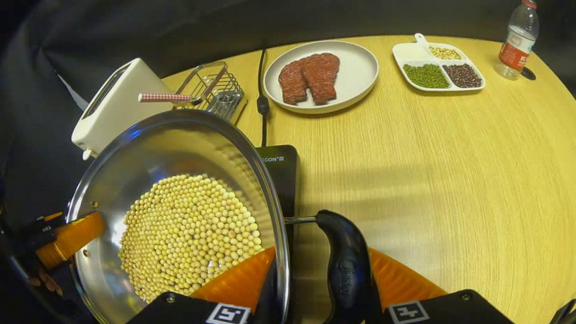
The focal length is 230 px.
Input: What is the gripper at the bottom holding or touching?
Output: It is at the black handle of a metal pan.
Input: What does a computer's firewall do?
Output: It monitors network traffic and blocks connections that aren't allowed.
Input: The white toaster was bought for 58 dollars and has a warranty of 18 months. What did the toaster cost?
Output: The toaster cost 58 dollars.
Input: I'd like the distance from the camera to the wooden table seen at (467,179). Report lengths in inches. Roughly is fine. Write numbers in words.
Output: nine inches
Input: Tell me if the spot at (263,320) is farther away than the spot at (455,34).
Output: no
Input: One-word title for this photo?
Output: Cooking
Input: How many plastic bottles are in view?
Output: There is one plastic bottle.
